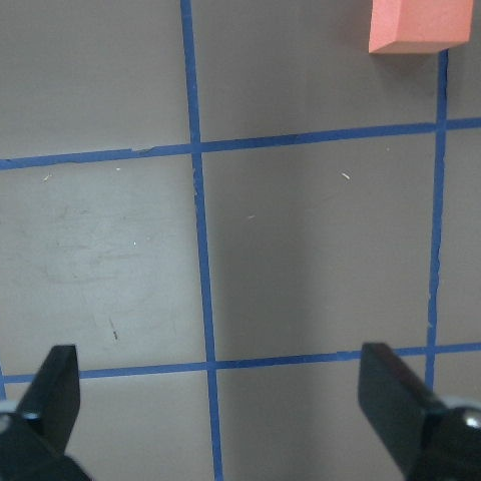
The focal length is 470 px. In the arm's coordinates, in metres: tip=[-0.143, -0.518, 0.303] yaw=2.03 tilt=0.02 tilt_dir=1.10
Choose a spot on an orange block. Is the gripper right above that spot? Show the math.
Orange block: pixel (404, 25)
Spot straight below the gripper: (200, 207)
Offset right in the picture ≈ 0.168 m
Offset up in the picture ≈ 0.157 m
Picture right, in the arm's axes = (cos(yaw), sin(yaw)) = (cos(2.03), sin(2.03)) = (-0.443, 0.896)
Picture up, in the arm's axes = (-sin(yaw), cos(yaw)) = (-0.896, -0.443)
Move = offset right · picture right + offset up · picture up = 0.168 · (-0.443, 0.896) + 0.157 · (-0.896, -0.443) = (-0.215, 0.081) m
New position = tip + move = (-0.143, -0.518) + (-0.215, 0.081) = (-0.358, -0.437) m
Distance to move = √((-0.215)² + 0.081²) = 0.230 m
Lined up (within 0.02 m)? 0.230 ≥ 0.02, so no
